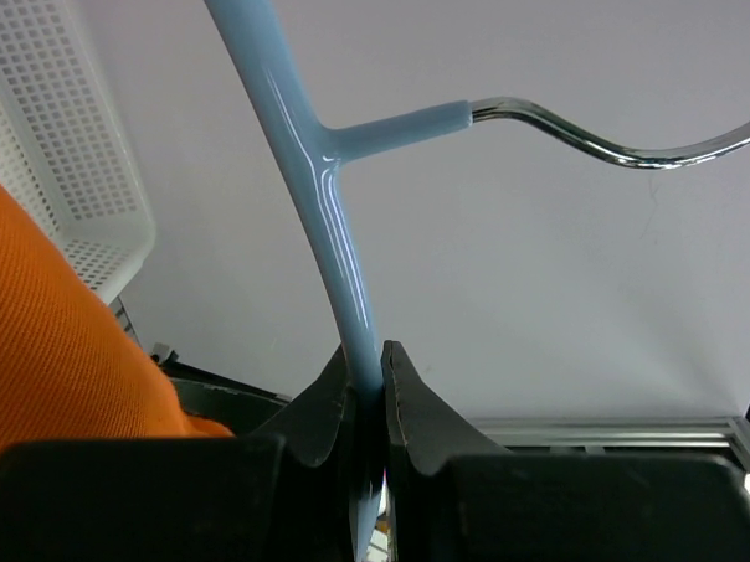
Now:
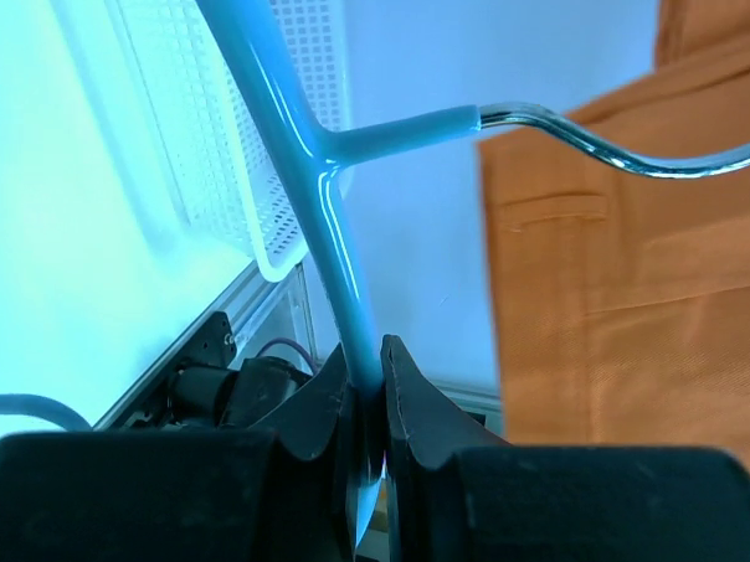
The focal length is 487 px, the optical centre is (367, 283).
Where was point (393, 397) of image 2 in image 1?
on the gripper
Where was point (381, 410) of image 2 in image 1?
on the gripper
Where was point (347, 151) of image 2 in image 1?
moved
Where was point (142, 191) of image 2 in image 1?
out of view
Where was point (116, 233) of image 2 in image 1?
out of view
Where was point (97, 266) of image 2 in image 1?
out of view
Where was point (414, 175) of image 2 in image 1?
[214, 227]
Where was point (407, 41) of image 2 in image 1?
[174, 104]
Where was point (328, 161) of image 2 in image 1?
moved
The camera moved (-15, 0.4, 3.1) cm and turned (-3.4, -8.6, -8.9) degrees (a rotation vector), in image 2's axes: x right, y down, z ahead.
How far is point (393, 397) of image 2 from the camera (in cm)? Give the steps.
Match in image 1: it moves with the camera, so can't triangulate
Depth by eye ≈ 9.4 cm
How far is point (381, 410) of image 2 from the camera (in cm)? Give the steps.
Match in image 1: it moves with the camera, so can't triangulate
Depth by eye ≈ 10.5 cm
